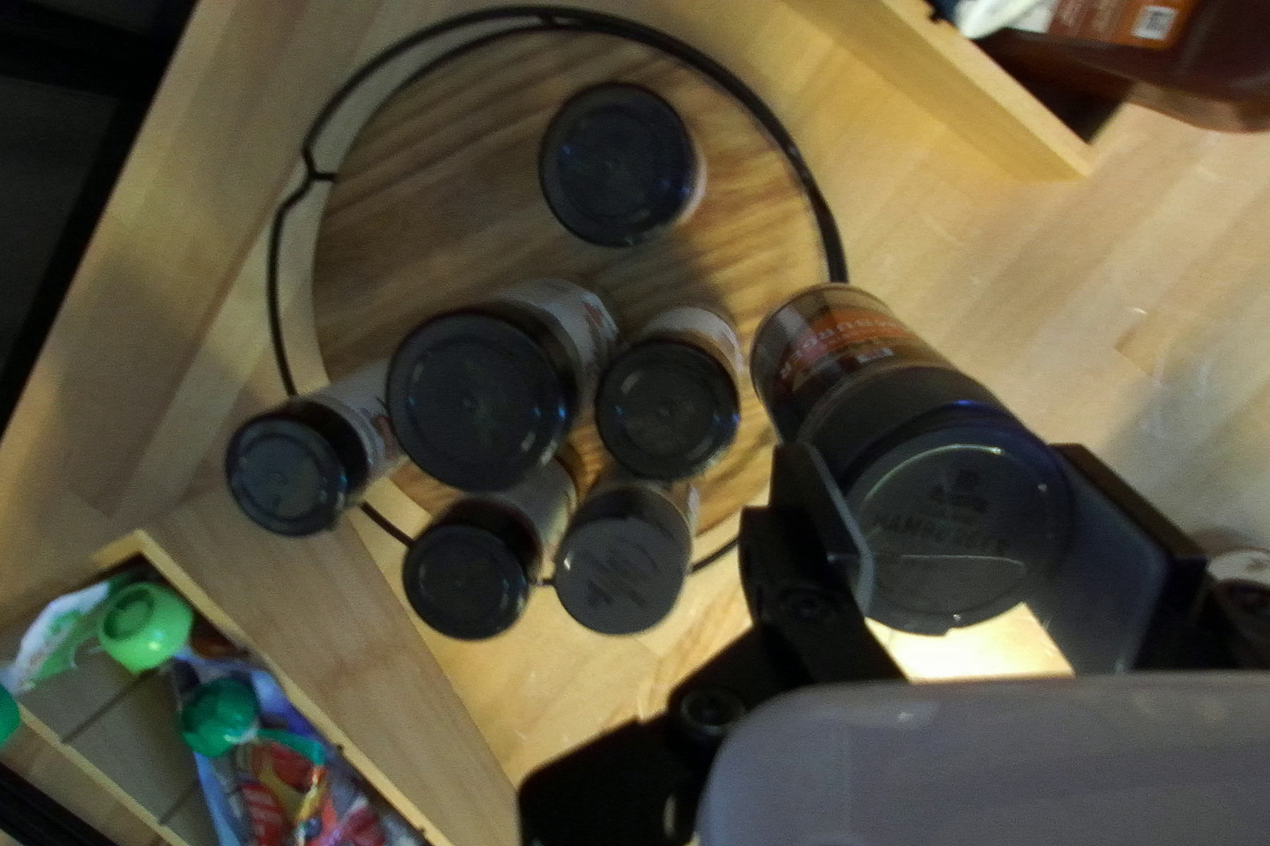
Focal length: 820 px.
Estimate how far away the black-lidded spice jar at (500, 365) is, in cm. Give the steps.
Physical span ≈ 5.0 cm
Edge pixels: (477, 305), (539, 467)
Apparent span = √((539 − 477)² + (467 − 305)²) = 173 px
Distance = focal length × physical span ÷ apparent span = 820 × 5.0 ÷ 173 = 23.7 cm
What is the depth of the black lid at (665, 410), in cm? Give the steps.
Physical span ≈ 4.3 cm
Edge pixels: (596, 410), (738, 410)
Apparent span = 738 − 596 = 142 px
Distance = focal length × physical span ÷ apparent span = 820 × 4.3 ÷ 142 = 24.8 cm
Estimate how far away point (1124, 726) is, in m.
0.08
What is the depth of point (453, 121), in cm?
34.2
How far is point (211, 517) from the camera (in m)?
0.35
